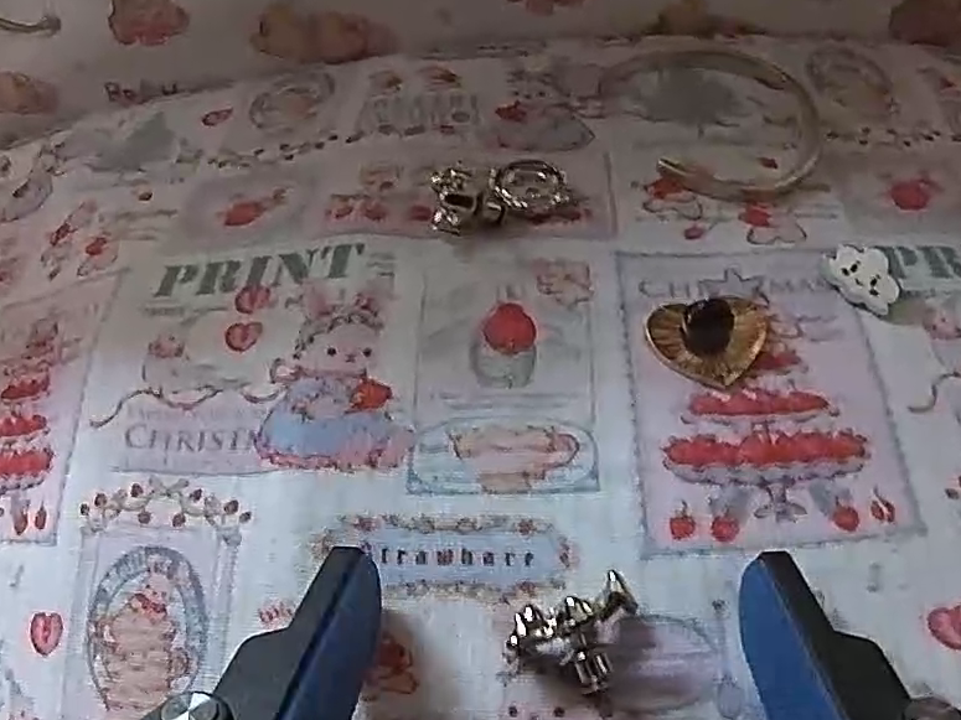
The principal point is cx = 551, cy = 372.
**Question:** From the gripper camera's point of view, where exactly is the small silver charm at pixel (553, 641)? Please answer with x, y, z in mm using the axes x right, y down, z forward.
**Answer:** 0, 43, 117

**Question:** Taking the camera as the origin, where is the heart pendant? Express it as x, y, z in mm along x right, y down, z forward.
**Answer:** 34, -3, 153

